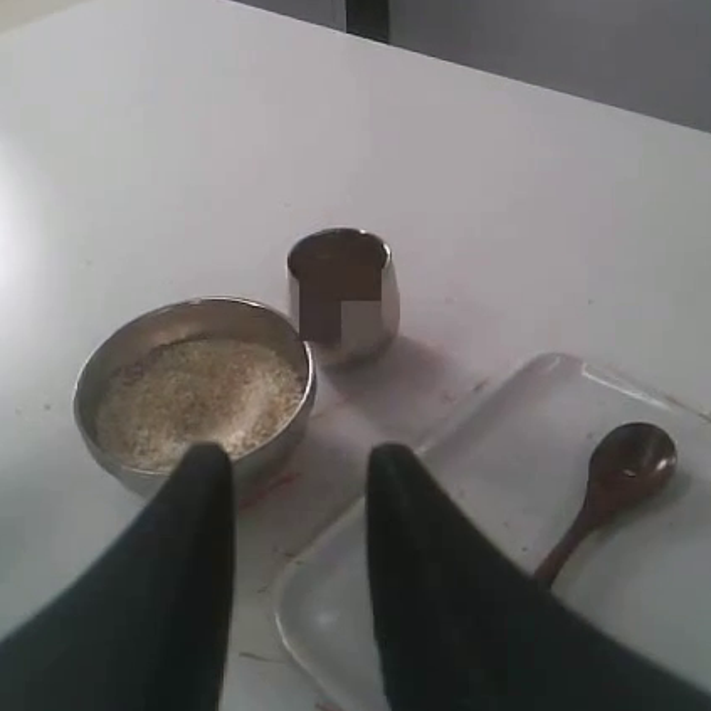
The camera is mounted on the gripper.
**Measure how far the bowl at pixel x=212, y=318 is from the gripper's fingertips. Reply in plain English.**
Around 16.6 inches to the bowl.

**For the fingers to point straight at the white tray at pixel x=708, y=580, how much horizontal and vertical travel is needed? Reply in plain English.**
Jog 8.4 inches to the right and 8.4 inches down.

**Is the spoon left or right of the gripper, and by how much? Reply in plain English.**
Best guess: 7.7 inches to the right.

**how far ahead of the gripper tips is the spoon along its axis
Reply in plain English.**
About 11.8 inches along the axis.

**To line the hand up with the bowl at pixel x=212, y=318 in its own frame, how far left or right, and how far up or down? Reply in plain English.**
The sideways and vertical offset from the gripper's axis to the bowl at pixel x=212, y=318 is 1.8 inches to the left and 5.5 inches down.

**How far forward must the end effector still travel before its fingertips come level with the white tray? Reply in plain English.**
9.3 inches ahead.

